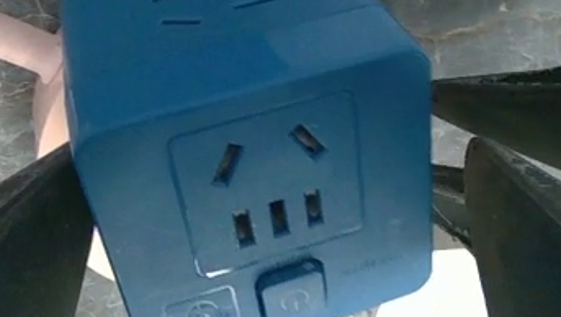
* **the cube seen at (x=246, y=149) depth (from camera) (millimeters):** 117
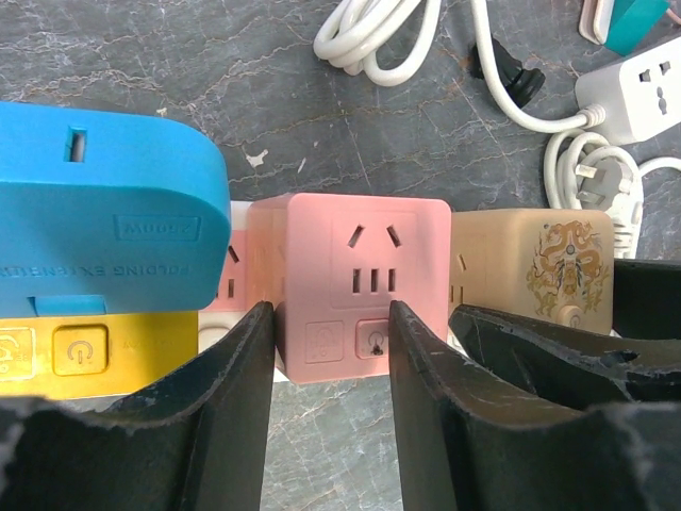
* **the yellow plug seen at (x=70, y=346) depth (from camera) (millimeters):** 116
